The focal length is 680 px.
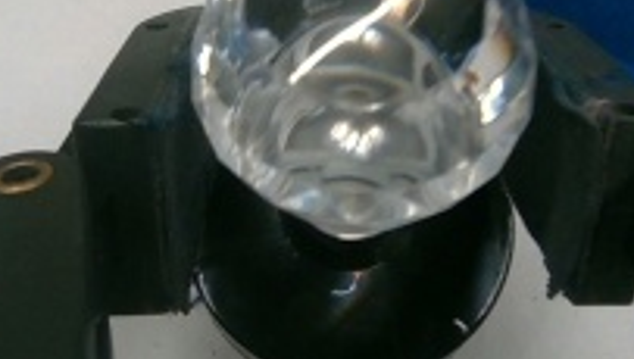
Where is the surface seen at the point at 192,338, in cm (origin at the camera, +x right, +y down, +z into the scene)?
(-2.2, 2.8, 12.3)

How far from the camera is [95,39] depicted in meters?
0.147

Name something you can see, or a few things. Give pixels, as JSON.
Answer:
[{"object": "stamp", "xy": [363, 98]}]

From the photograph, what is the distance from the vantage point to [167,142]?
78 millimetres

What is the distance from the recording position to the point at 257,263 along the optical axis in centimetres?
9.6

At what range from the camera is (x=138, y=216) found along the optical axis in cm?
8.0

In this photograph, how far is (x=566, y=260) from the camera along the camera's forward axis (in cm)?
8.7

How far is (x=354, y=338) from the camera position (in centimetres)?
9.7

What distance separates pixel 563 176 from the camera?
0.276 feet

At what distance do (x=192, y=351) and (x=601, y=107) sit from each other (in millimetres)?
80

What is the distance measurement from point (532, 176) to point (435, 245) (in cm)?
1.6

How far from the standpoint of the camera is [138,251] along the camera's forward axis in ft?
0.267

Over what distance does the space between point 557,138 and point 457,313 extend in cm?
2.9

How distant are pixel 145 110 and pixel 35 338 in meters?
0.030

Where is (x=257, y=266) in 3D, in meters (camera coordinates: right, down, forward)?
(-0.008, 0.012, 0.096)
